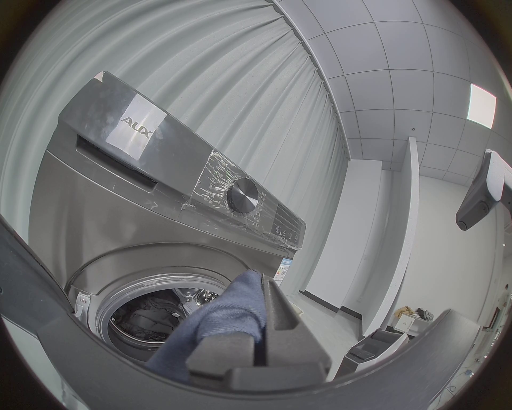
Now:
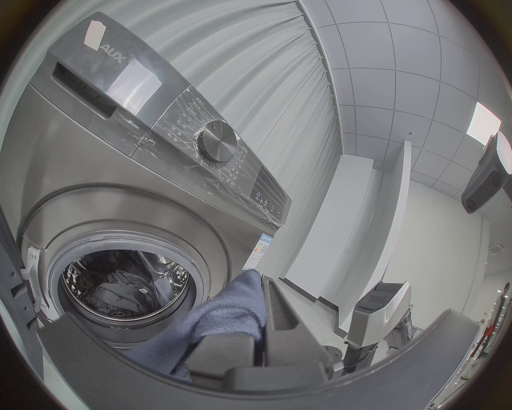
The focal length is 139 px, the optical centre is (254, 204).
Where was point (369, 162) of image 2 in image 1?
[377, 164]
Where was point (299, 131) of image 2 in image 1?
[305, 146]
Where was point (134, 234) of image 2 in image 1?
[180, 276]
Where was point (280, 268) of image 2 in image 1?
[300, 282]
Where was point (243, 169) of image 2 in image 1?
[263, 211]
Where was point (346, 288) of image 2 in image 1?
[368, 295]
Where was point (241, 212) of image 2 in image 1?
[264, 245]
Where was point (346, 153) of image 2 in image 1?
[353, 158]
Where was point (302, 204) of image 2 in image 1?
[316, 216]
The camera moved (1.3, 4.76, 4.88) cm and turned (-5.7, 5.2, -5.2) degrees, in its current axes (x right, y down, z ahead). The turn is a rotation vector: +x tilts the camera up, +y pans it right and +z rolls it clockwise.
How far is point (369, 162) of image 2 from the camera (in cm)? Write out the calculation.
Same point in image 1: (377, 164)
Lens distortion: too large to triangulate
Depth ~ 239.6 cm
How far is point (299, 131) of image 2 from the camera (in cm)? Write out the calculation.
Same point in image 1: (305, 146)
Lens distortion: too large to triangulate
Depth ~ 125.5 cm
